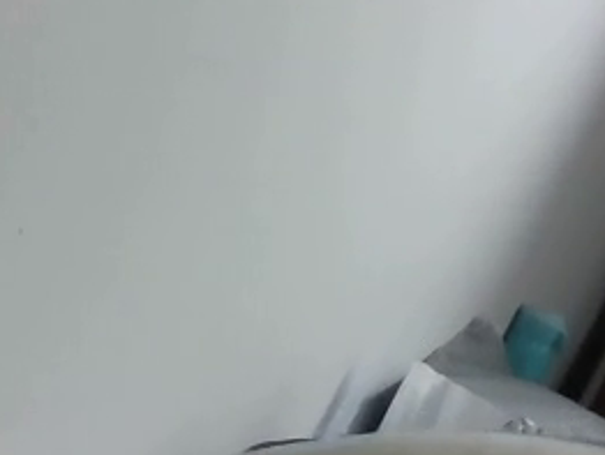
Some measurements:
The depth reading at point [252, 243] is 0.774 m.
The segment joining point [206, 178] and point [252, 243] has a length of 0.093 m.
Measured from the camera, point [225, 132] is 0.684 m away.
